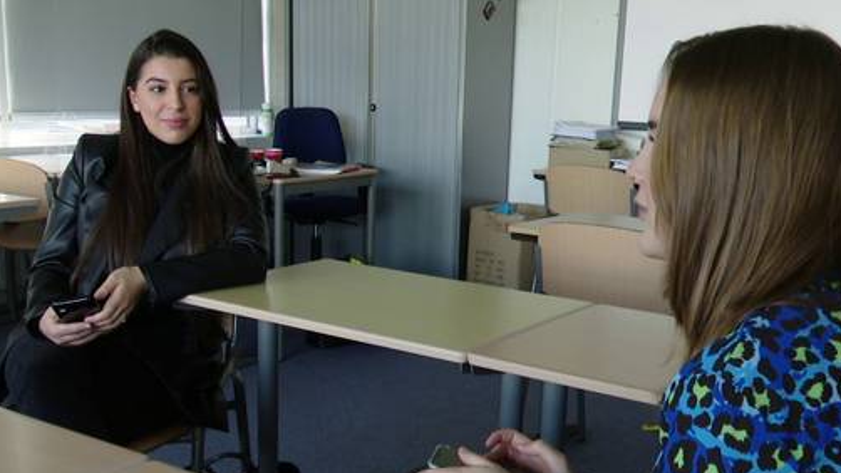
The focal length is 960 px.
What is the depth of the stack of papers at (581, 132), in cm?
510.9
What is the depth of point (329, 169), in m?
4.793
